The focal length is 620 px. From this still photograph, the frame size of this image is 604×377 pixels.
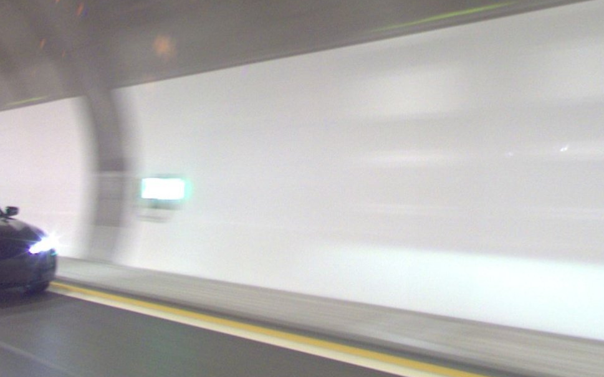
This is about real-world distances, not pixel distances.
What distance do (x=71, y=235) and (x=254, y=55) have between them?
6.02 metres

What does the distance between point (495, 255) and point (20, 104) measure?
35.9 ft

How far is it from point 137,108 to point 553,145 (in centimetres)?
707

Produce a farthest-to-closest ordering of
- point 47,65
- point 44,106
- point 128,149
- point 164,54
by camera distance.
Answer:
point 44,106 → point 47,65 → point 128,149 → point 164,54

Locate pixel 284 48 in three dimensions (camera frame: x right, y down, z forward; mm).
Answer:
(-219, -1759, 8036)

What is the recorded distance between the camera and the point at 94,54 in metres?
10.8

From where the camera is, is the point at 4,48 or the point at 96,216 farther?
the point at 4,48

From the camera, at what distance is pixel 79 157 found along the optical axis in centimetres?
1231

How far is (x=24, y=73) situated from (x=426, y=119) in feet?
30.3

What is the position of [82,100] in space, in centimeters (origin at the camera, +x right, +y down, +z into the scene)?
(-405, -159, 1168)

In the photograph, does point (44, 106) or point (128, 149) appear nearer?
point (128, 149)

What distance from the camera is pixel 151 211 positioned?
1057 cm

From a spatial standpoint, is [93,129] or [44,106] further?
[44,106]

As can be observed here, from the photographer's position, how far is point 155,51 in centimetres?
973

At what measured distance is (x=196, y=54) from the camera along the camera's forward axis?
30.1 feet

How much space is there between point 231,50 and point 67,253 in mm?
5886

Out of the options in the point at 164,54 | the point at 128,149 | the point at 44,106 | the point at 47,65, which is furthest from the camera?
the point at 44,106

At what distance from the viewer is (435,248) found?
676 centimetres

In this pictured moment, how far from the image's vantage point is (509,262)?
6.13m

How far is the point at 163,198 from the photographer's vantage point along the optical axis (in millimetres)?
10202

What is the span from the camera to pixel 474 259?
21.0 feet

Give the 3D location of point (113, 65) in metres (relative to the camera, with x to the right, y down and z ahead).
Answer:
(-3.18, -2.04, 10.63)

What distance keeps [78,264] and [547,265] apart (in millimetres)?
8315
